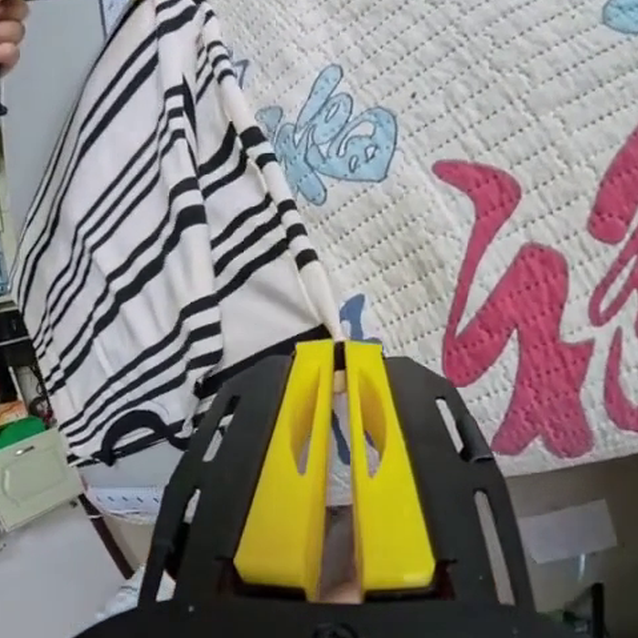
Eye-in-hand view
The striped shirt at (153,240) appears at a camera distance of 26.4 cm.
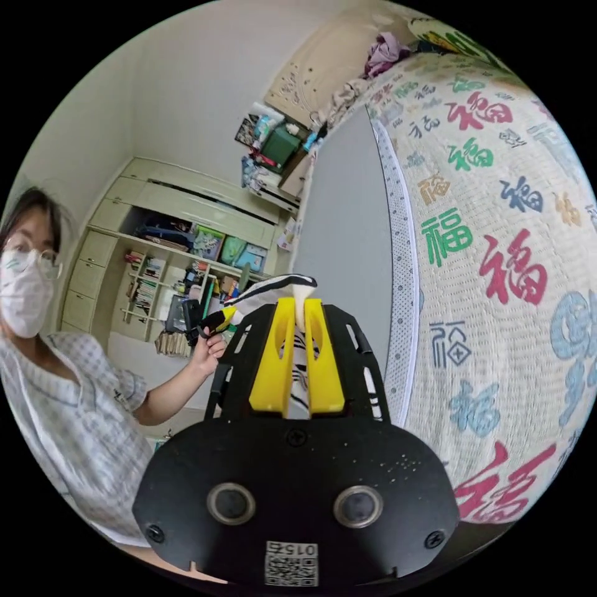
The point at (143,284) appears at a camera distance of 180.0 cm.
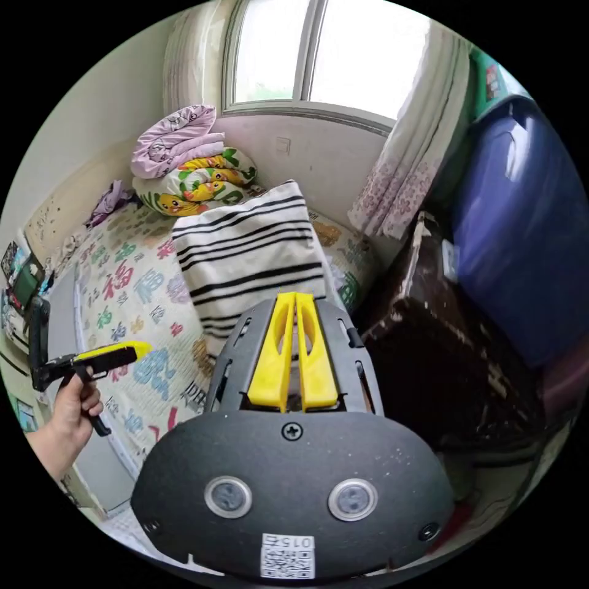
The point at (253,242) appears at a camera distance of 30.6 cm.
